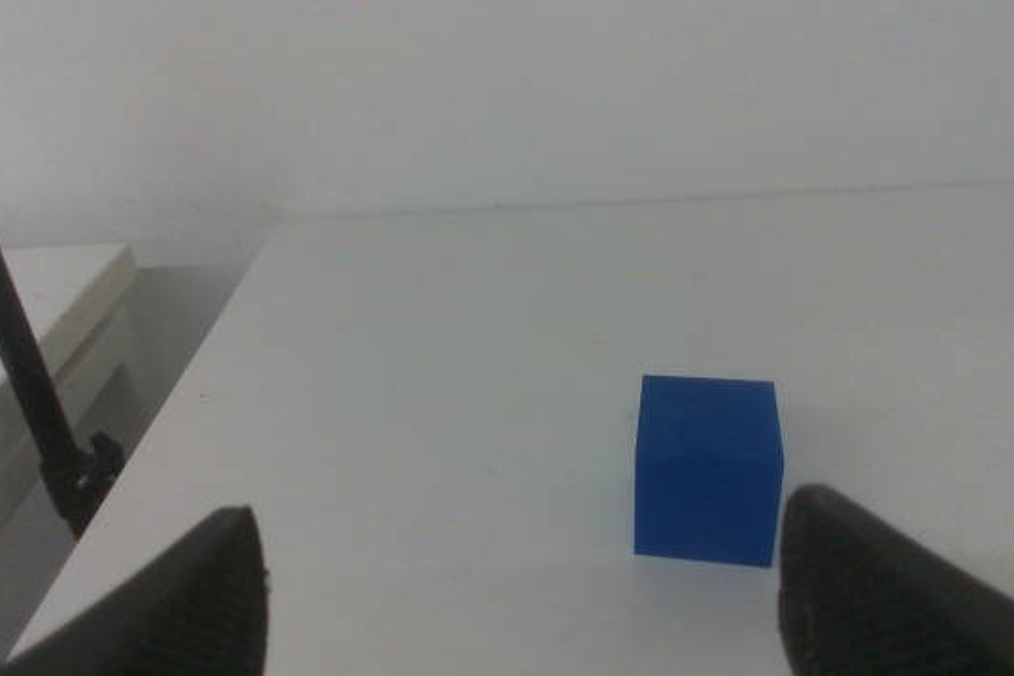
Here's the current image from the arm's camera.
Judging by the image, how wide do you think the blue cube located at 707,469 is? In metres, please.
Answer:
The blue cube located at 707,469: about 0.050 meters.
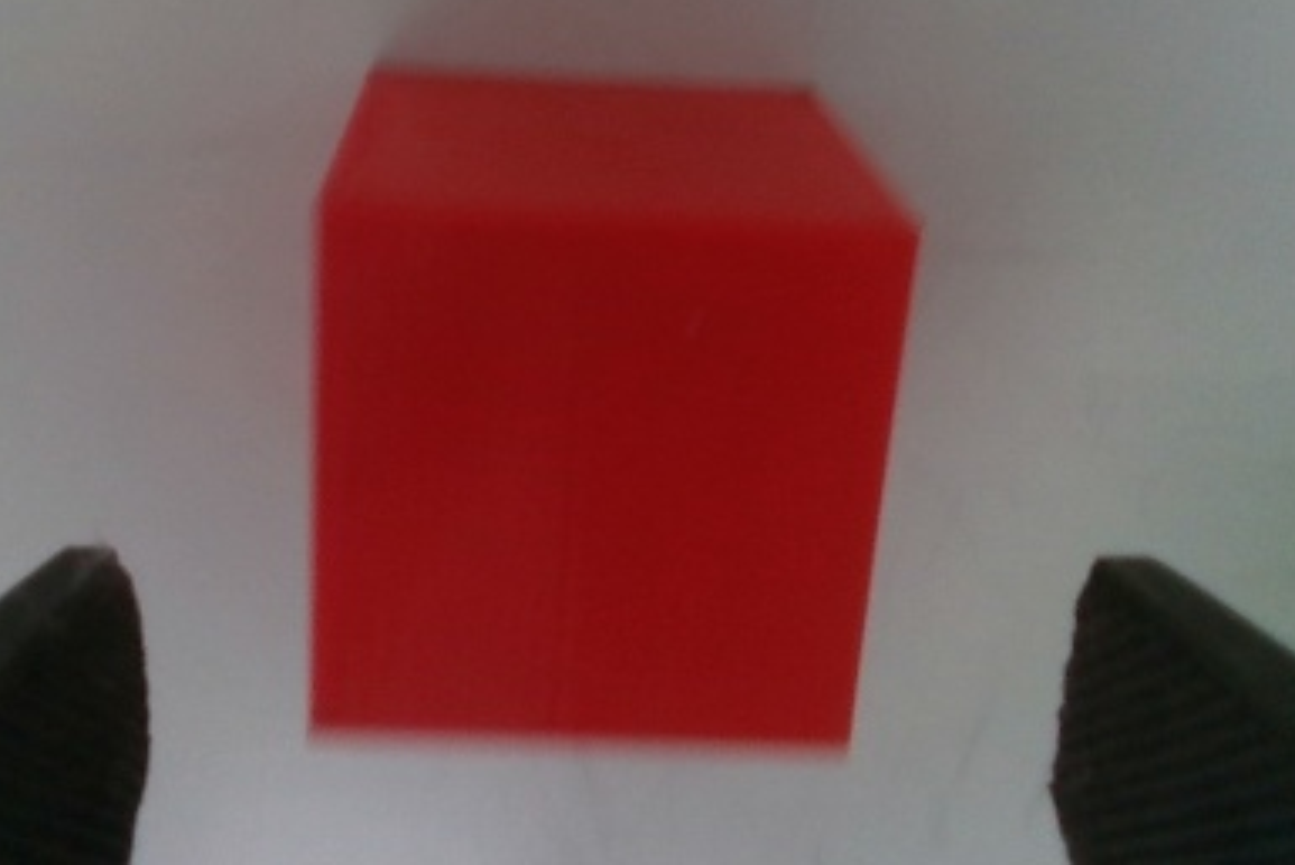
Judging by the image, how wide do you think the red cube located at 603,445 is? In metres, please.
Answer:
The red cube located at 603,445: about 0.052 meters.
